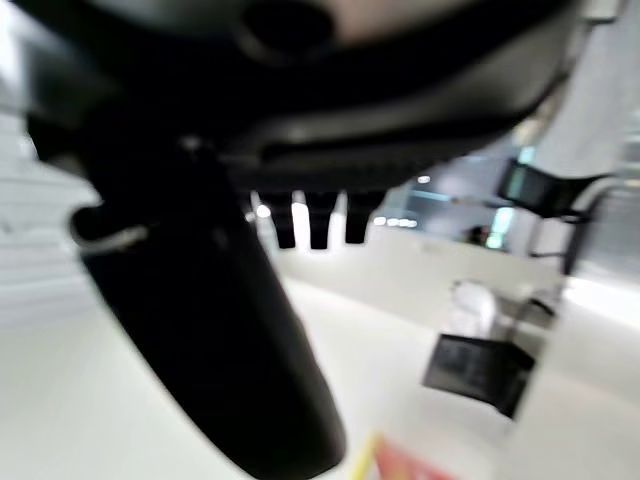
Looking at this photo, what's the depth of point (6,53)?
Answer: 1.6in
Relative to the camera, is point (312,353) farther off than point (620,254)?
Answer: no
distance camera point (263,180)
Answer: 2.9in
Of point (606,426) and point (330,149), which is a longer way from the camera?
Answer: point (606,426)
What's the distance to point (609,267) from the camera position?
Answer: 17.6in
